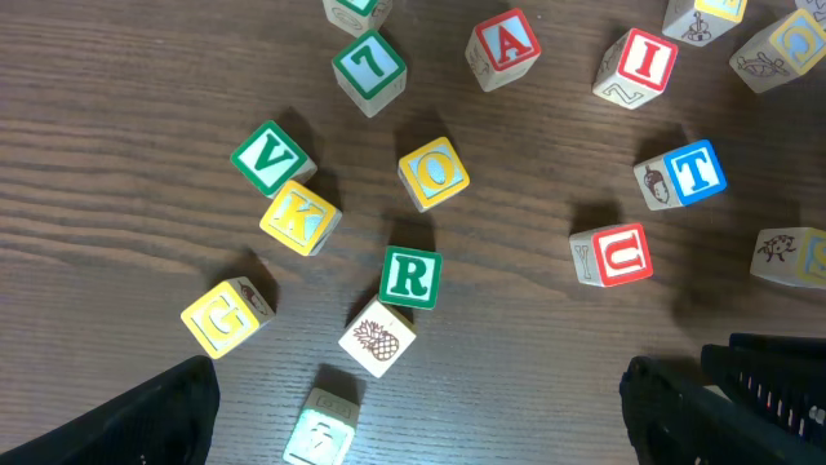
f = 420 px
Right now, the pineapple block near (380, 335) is 13 centimeters from the gripper tips.
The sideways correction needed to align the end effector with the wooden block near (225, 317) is 10 centimeters left.
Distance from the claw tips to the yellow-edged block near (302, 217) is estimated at 14 centimeters.
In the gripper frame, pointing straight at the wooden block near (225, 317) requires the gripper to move down.
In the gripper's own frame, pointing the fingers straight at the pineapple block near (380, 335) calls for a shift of 2 centimeters left and 7 centimeters down.
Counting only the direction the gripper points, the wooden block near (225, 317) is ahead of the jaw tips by 10 centimeters.
